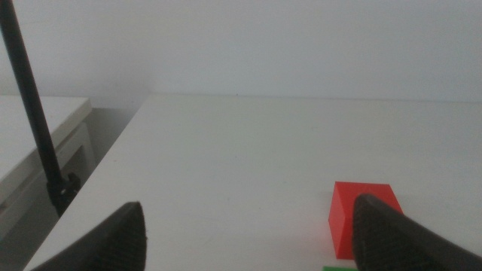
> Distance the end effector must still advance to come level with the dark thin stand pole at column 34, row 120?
32.8 centimetres ahead.
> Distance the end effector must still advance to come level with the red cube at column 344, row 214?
16.0 centimetres ahead.
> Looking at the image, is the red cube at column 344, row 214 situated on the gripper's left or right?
The red cube at column 344, row 214? right.
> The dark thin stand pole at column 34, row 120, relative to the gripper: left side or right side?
I'm going with left.
